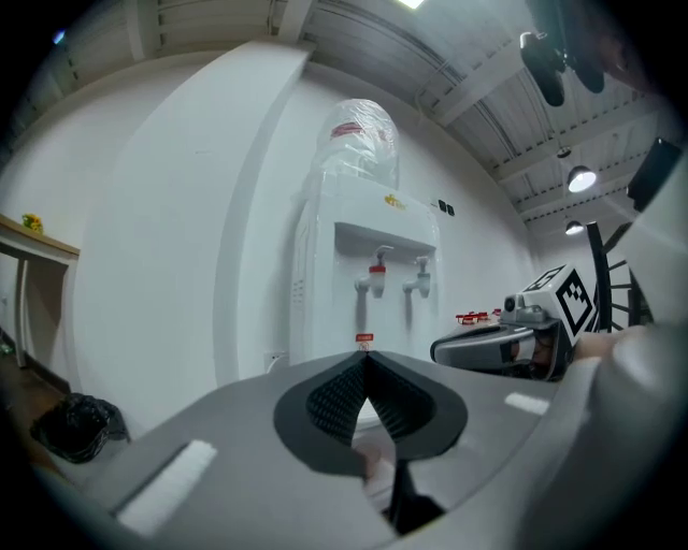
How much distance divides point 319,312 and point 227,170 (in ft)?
1.575

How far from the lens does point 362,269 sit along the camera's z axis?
11.35 inches

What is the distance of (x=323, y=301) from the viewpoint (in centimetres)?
22.0

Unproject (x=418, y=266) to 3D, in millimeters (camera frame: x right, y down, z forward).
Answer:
(165, -19, 350)

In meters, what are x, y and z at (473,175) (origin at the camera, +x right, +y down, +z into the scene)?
(1.729, -1.357, 1.651)

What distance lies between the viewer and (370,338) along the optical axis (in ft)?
0.902

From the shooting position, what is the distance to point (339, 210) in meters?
0.247

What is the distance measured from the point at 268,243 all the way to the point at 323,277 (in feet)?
1.651

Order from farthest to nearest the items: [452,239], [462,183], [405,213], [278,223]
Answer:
1. [462,183]
2. [452,239]
3. [278,223]
4. [405,213]

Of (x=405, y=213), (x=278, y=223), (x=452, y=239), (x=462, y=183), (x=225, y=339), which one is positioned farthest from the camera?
(x=462, y=183)

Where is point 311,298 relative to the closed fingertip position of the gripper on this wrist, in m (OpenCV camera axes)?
(-0.057, -0.021, 0.113)

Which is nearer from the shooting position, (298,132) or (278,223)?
(278,223)

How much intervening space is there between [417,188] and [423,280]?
1.088 metres

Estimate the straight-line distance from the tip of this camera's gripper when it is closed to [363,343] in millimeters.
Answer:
173

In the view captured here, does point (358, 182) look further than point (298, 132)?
No

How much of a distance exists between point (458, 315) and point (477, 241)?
3.065 feet

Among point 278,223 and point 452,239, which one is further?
point 452,239

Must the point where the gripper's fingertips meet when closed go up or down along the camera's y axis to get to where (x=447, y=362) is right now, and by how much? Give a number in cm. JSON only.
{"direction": "down", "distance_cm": 3.7}

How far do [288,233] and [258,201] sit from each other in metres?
0.203

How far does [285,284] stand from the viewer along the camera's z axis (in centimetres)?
62.2

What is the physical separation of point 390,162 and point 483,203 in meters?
2.137

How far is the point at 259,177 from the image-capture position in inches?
24.83

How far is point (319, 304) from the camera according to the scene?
21.7 centimetres

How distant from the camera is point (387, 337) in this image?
0.291 meters

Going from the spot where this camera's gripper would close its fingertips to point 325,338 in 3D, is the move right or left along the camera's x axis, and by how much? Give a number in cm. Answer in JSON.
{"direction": "left", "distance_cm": 3.7}

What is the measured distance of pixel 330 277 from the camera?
229 millimetres

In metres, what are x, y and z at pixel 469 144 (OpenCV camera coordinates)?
(1.883, -2.009, 1.704)
